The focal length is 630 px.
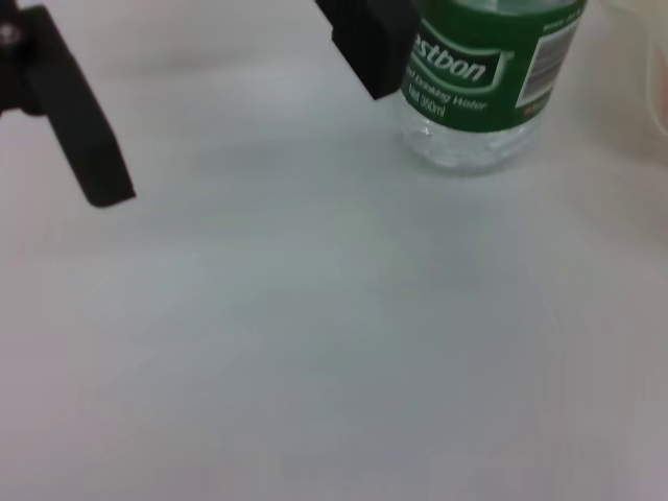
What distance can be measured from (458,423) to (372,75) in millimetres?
120

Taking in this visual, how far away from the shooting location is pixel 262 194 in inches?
9.78

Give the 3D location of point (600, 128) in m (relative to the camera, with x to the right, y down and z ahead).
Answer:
(0.109, -0.052, 0.267)

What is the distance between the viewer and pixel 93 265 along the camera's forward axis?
9.18 inches

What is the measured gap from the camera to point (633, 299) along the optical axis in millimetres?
228

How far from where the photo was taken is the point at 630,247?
239 mm

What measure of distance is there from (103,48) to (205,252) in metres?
0.120

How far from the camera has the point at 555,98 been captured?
0.901 feet

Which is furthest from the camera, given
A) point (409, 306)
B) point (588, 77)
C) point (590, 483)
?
point (588, 77)

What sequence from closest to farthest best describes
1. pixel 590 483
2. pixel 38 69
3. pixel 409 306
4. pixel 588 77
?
pixel 38 69 < pixel 590 483 < pixel 409 306 < pixel 588 77

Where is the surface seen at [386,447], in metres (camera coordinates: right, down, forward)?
(0.014, 0.062, 0.202)

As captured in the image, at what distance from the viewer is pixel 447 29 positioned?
0.627 ft

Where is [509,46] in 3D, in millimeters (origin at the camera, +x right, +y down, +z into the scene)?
(50, -61, 190)

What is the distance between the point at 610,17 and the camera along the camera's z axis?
0.296 metres

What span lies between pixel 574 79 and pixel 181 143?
0.565ft

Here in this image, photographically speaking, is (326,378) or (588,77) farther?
(588,77)

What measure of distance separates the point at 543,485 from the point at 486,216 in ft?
0.323

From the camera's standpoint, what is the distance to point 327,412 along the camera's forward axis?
0.678 ft

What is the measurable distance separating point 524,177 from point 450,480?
12.2 cm

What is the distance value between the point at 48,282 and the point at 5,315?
0.018m

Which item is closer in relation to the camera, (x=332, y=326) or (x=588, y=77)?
(x=332, y=326)

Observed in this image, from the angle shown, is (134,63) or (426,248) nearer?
(426,248)

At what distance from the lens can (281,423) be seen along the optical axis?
20.5 cm
